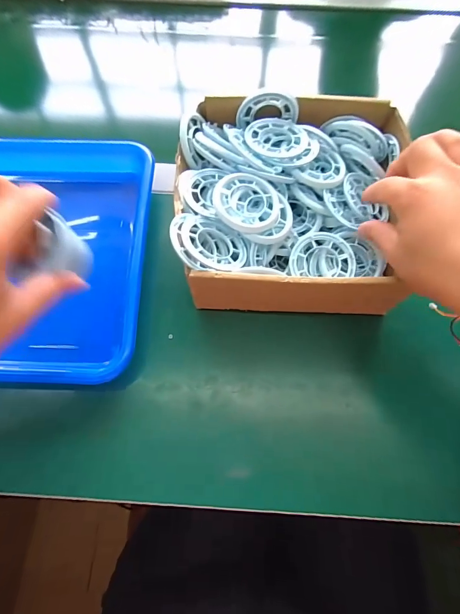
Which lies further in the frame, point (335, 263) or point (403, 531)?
point (403, 531)

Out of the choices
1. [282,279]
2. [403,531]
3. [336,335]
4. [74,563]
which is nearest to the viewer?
[282,279]

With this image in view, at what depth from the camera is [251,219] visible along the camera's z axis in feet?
0.935

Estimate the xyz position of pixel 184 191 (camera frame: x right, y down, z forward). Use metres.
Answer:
(-0.040, -0.100, 0.295)

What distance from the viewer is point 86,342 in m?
0.307

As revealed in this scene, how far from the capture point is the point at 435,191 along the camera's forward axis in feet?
0.735

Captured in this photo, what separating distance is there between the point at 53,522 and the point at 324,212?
1.020 m

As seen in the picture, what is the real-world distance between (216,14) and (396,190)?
20.65 inches

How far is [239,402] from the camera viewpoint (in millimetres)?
303

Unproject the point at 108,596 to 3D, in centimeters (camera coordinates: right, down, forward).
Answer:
(-15.0, 35.7, 41.8)

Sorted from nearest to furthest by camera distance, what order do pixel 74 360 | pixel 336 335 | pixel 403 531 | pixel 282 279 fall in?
pixel 282 279
pixel 74 360
pixel 336 335
pixel 403 531

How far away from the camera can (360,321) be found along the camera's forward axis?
1.098 feet

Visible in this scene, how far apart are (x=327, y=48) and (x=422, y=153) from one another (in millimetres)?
847

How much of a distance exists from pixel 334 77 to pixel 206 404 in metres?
0.976

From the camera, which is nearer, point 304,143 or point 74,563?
point 304,143

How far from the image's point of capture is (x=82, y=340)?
303 millimetres

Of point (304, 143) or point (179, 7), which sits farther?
point (179, 7)

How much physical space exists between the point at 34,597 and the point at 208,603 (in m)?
0.643

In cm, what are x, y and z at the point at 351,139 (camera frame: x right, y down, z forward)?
(11.7, -16.1, 32.6)

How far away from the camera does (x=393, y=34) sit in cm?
144.4

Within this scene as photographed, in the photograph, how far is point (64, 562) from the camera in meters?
0.861

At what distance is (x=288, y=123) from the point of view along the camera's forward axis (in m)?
0.323

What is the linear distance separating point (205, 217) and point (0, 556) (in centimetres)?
94.4
